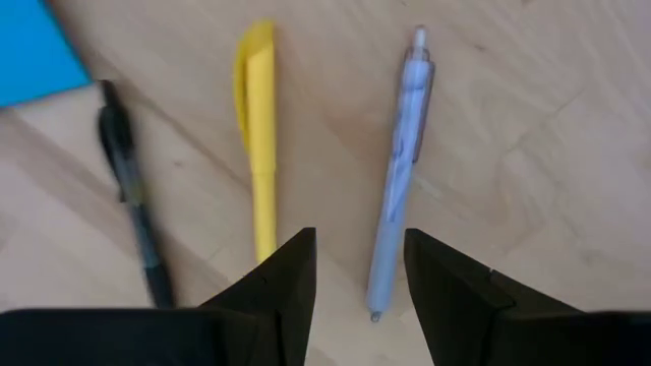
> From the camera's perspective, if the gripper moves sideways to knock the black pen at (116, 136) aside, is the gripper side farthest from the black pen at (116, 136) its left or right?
Right.
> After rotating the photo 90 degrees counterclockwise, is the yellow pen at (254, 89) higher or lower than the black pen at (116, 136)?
Higher.
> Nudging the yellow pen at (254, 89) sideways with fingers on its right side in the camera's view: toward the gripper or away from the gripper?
Away from the gripper.
